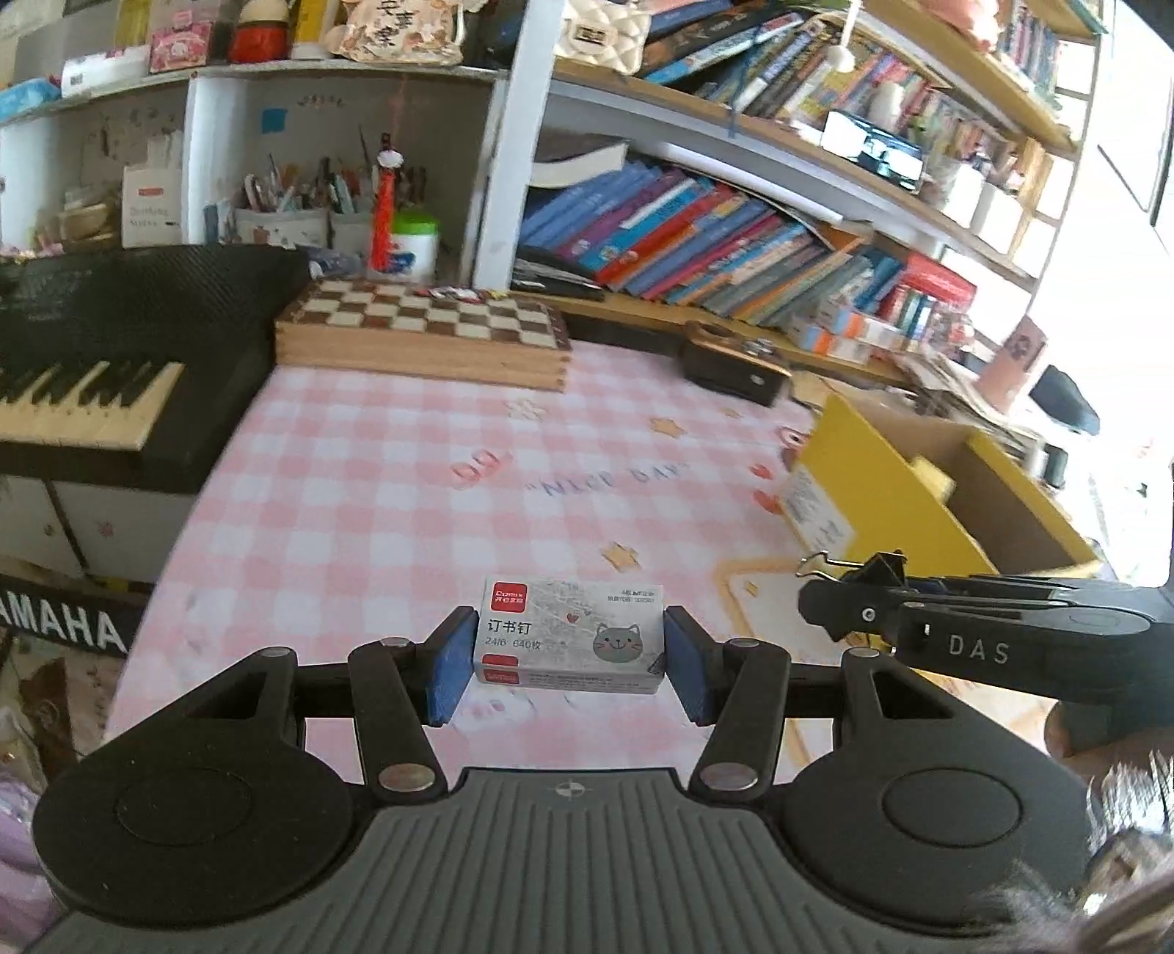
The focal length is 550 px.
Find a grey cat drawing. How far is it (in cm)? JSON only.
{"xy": [617, 643], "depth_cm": 14.2}
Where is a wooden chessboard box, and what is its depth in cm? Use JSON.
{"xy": [365, 326], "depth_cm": 47.2}
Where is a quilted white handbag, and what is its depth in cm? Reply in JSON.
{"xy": [601, 31], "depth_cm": 44.3}
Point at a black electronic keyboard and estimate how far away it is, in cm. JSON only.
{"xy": [132, 356], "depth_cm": 39.4}
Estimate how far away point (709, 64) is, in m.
0.525
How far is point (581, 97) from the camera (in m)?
0.582
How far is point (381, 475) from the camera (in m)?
0.385
